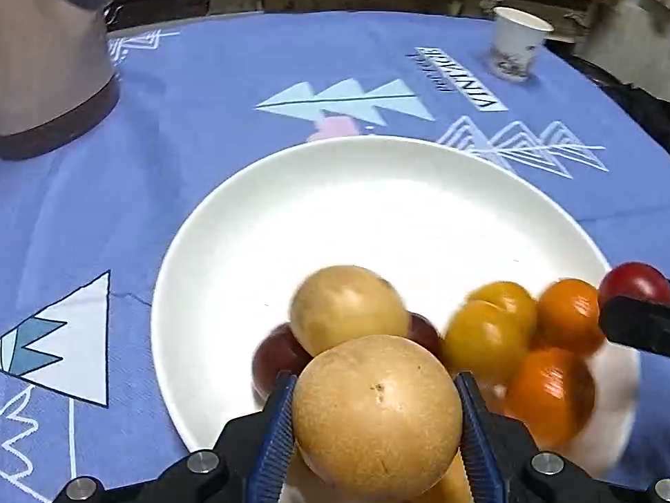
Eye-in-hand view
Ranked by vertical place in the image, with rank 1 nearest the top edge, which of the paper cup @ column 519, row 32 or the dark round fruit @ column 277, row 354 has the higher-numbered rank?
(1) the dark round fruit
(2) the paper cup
1
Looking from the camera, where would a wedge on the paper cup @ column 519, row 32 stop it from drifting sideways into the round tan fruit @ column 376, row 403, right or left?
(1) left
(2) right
1
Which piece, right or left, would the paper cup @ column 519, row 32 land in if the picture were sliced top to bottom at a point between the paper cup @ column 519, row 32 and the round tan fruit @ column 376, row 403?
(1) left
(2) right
2
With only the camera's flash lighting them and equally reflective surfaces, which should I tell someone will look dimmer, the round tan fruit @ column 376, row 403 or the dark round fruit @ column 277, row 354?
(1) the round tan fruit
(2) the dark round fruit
2
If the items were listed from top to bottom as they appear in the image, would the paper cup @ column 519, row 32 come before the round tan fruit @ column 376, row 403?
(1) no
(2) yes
2
